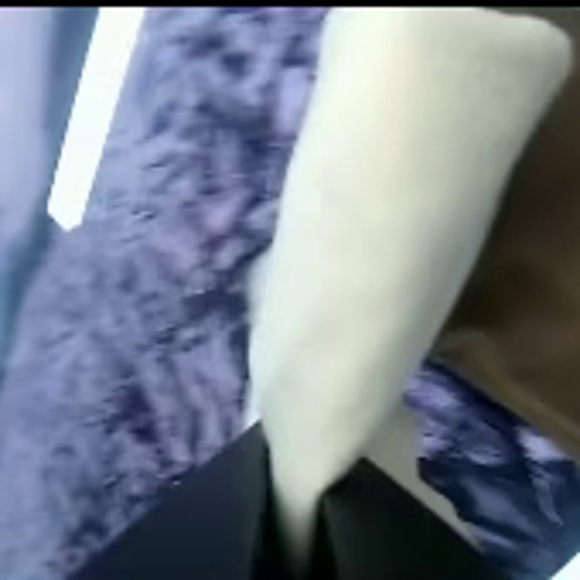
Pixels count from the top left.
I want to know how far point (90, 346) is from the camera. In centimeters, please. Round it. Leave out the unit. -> 78
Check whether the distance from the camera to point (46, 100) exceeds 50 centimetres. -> yes
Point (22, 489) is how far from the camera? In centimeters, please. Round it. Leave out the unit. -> 91
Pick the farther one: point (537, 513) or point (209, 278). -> point (209, 278)
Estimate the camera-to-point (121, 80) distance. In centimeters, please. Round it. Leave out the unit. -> 70
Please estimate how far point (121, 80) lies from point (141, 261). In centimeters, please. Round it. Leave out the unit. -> 16
